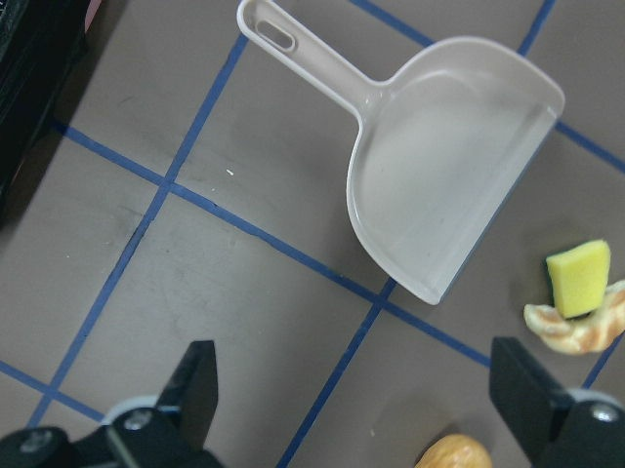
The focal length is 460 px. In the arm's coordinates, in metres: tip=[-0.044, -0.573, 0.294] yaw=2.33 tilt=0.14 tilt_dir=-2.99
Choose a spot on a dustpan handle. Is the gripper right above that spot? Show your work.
Dustpan handle: at (266, 23)
Going straight down, the gripper lands at: (314, 245)
Gap right in the picture ≈ -0.040 m
Gap up in the picture ≈ 0.195 m
Picture right, in the arm's axes = (cos(yaw), sin(yaw)) = (cos(2.33), sin(2.33)) = (-0.688, 0.725)
Picture up, in the arm's axes = (-sin(yaw), cos(yaw)) = (-0.725, -0.688)
Move = gap right · picture right + gap up · picture up = -0.040 · (-0.688, 0.725) + 0.195 · (-0.725, -0.688) = (-0.114, -0.163) m
Target = tip + move = (-0.044, -0.573) + (-0.114, -0.163) = (-0.158, -0.736) m
Length of the move = √((-0.114)² + (-0.163)²) = 0.199 m
Lined up (within 0.02 m)? 0.199 ≥ 0.02, so no
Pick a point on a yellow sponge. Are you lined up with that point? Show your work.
Yellow sponge: at (578, 270)
Going straight down, the gripper lands at: (314, 245)
Gap right in the picture ≈ 0.252 m
Gap up in the picture ≈ -0.025 m
Picture right, in the arm's axes = (cos(yaw), sin(yaw)) = (cos(2.33), sin(2.33)) = (-0.688, 0.725)
Picture up, in the arm's axes = (-sin(yaw), cos(yaw)) = (-0.725, -0.688)
Move = gap right · picture right + gap up · picture up = 0.252 · (-0.688, 0.725) + (-0.025) · (-0.725, -0.688) = (-0.155, 0.200) m
Target = tip + move = (-0.044, -0.573) + (-0.155, 0.200) = (-0.199, -0.373) m
Length of the move = √((-0.155)² + 0.200²) = 0.253 m
Lined up (within 0.02 m)? 0.253 ≥ 0.02, so no
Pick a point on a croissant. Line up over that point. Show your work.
Croissant: at (589, 333)
Going straight down, the gripper lands at: (314, 245)
Gap right in the picture ≈ 0.269 m
Gap up in the picture ≈ -0.090 m
Picture right, in the arm's axes = (cos(yaw), sin(yaw)) = (cos(2.33), sin(2.33)) = (-0.688, 0.725)
Picture up, in the arm's axes = (-sin(yaw), cos(yaw)) = (-0.725, -0.688)
Move = gap right · picture right + gap up · picture up = 0.269 · (-0.688, 0.725) + (-0.090) · (-0.725, -0.688) = (-0.120, 0.257) m
Target = tip + move = (-0.044, -0.573) + (-0.120, 0.257) = (-0.164, -0.316) m
Length of the move = √((-0.120)² + 0.257²) = 0.284 m
Lined up before the move (within 0.02 m)? 0.284 ≥ 0.02, so no
